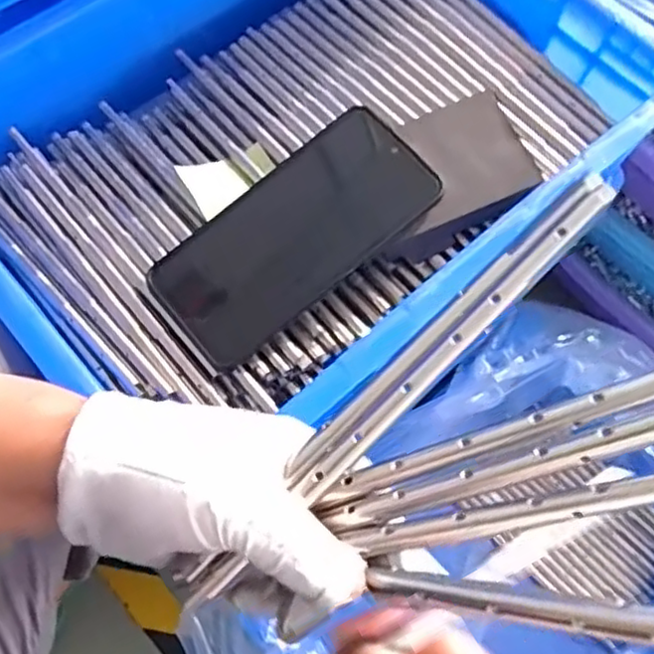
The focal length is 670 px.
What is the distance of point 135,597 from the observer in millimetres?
659

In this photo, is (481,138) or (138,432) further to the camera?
(481,138)

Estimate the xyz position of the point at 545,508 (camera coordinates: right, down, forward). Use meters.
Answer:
(0.068, 0.057, 0.213)

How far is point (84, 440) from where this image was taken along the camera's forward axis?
220 millimetres

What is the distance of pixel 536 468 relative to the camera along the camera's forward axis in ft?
0.691

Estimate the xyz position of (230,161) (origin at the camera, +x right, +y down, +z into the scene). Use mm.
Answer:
(-63, -107, 431)

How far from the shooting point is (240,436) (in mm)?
242

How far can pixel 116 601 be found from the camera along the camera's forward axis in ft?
2.154

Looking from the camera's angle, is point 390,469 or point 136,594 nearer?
point 390,469

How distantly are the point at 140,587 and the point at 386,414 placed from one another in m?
0.533

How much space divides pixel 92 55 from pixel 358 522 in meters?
0.371

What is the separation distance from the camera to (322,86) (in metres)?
0.449

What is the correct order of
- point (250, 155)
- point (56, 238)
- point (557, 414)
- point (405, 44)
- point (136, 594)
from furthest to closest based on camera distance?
1. point (136, 594)
2. point (405, 44)
3. point (250, 155)
4. point (56, 238)
5. point (557, 414)

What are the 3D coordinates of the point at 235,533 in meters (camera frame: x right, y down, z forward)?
(-0.029, 0.065, 0.209)

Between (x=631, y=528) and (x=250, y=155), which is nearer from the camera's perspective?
(x=250, y=155)

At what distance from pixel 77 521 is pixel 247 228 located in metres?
0.200

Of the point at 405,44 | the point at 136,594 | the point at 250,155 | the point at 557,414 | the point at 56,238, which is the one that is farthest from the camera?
the point at 136,594

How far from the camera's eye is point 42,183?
409 millimetres

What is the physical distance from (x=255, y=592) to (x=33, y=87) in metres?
0.361

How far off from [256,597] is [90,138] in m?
0.319

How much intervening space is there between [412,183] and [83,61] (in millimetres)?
243

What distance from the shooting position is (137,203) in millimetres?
408

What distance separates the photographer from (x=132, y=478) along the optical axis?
21.6 centimetres
